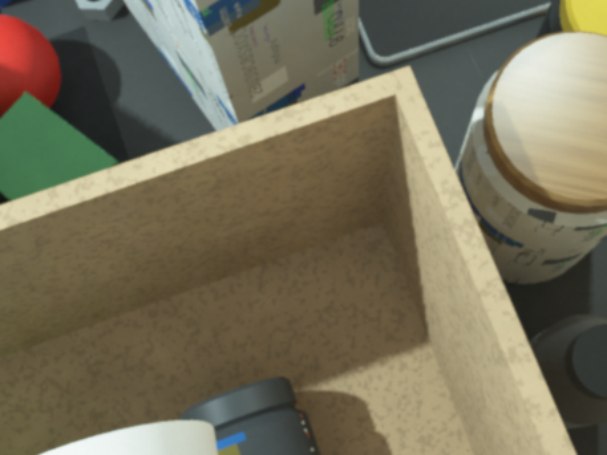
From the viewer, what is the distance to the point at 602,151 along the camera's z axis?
31.5 cm

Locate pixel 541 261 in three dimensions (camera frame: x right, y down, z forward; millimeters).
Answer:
(114, 17, 387)

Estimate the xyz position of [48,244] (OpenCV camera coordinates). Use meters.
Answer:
(-0.098, 0.007, 0.316)

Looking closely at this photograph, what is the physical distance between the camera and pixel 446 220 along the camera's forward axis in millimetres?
282

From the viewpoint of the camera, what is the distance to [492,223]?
1.204ft

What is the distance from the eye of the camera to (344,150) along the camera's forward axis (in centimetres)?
32.9

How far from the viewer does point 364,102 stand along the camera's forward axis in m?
0.293

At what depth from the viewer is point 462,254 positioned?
275 millimetres

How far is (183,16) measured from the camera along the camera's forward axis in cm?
30.8

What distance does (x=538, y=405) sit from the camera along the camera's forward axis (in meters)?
0.260

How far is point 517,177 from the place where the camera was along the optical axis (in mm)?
316
